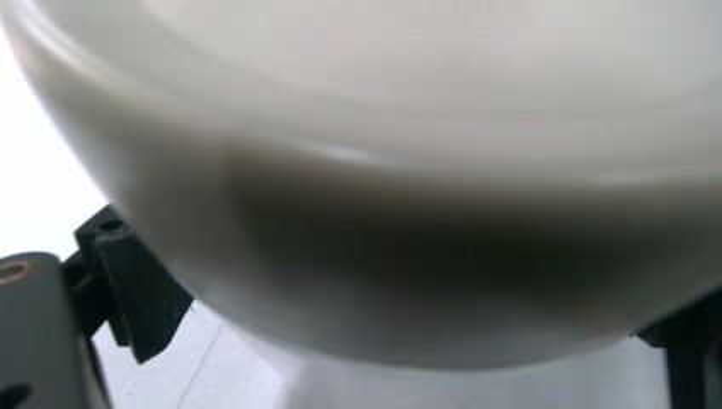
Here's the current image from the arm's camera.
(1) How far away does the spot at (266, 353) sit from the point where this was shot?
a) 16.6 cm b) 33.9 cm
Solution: a
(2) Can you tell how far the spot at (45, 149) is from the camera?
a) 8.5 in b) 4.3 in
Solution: a
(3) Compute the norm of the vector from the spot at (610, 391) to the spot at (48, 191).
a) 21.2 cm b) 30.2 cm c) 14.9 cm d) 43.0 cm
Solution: b
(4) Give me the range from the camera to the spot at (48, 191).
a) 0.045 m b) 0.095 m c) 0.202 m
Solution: c
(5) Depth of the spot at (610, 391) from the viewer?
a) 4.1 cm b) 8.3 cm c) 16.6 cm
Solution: c
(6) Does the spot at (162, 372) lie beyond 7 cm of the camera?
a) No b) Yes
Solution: b
